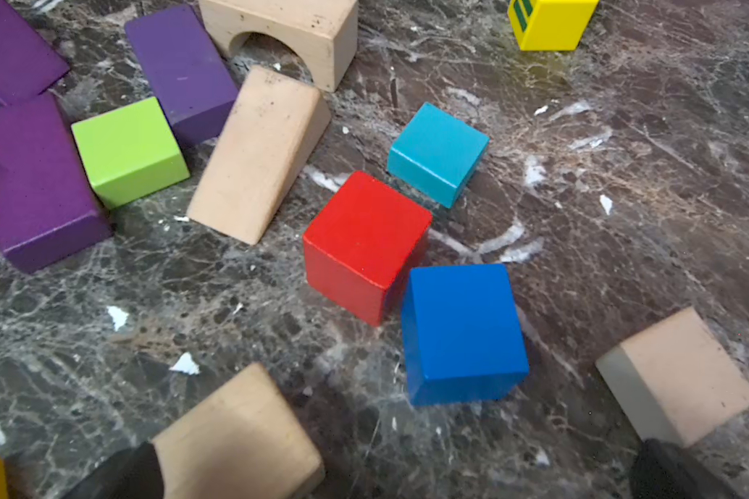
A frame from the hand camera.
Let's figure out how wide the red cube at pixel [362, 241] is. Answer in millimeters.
It measures about 31 millimeters.
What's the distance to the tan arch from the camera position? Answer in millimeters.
The depth is 197 millimeters.
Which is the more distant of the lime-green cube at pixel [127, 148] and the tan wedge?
The lime-green cube.
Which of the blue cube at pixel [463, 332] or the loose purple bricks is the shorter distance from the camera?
I'd say the blue cube.
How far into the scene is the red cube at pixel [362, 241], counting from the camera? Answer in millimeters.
Looks like 144 millimeters.
